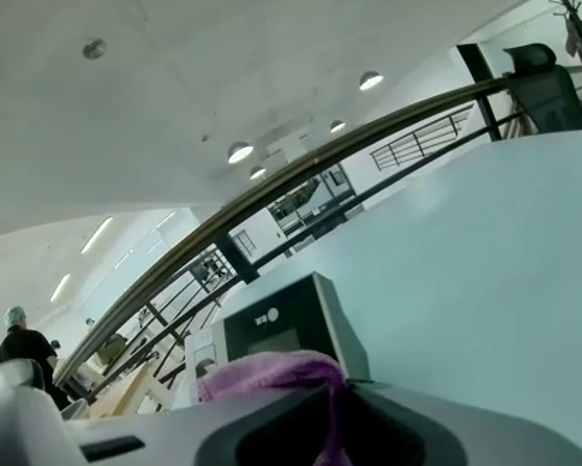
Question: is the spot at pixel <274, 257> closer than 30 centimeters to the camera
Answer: No

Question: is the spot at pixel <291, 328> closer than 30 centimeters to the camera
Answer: Yes

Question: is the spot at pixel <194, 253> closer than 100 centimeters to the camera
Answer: Yes

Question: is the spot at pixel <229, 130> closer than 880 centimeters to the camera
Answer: Yes

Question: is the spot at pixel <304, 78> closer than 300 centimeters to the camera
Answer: No

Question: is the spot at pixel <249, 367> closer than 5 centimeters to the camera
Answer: No

